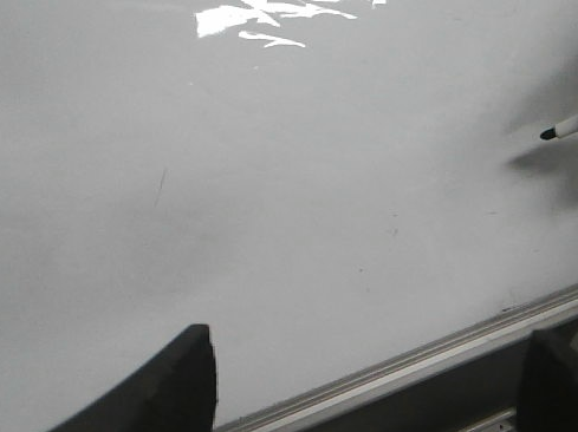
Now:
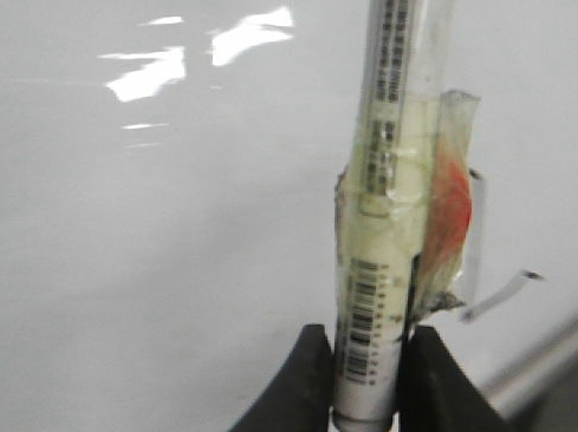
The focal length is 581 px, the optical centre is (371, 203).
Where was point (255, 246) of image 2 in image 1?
[408, 166]
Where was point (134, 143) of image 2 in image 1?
[346, 78]
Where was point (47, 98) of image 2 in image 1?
[301, 37]
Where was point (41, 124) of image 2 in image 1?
[294, 54]
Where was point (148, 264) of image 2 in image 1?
[337, 164]
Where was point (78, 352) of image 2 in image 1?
[283, 214]
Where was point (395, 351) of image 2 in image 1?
moved
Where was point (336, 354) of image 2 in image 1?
on the gripper
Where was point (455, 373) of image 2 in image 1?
on the gripper
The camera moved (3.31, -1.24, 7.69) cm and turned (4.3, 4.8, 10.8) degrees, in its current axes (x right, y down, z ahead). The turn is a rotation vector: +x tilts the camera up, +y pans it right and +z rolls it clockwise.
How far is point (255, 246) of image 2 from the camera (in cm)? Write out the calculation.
Same point in image 1: (408, 166)
Lens distortion: small
Corrected for the turn = (408, 166) rotated by (-4.3, -4.8, -10.8) degrees = (356, 208)
Parallax in x = 356 - 255 = 101 px
Pixels from centre = 356 - 371 = -15 px
Depth = (focal length * move right - pixels from centre * move ahead) / parallax = (581 * 3.31 - (-15) * 7.69) / 101 = (1923.11 - (-115.35)) / 101 = 2038.46 / 101 = 20.2 cm
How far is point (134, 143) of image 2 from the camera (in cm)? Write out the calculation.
Same point in image 1: (346, 78)
Lens distortion: small
Corrected for the turn = (346, 78) rotated by (-4.3, -4.8, -10.8) degrees = (279, 133)
Parallax in x = 279 - 134 = 145 px
Pixels from centre = 279 - 371 = -92 px
Depth = (focal length * move right - pixels from centre * move ahead) / parallax = (581 * 3.31 - (-92) * 7.69) / 145 = (1923.11 - (-707.48)) / 145 = 2630.59 / 145 = 18.1 cm
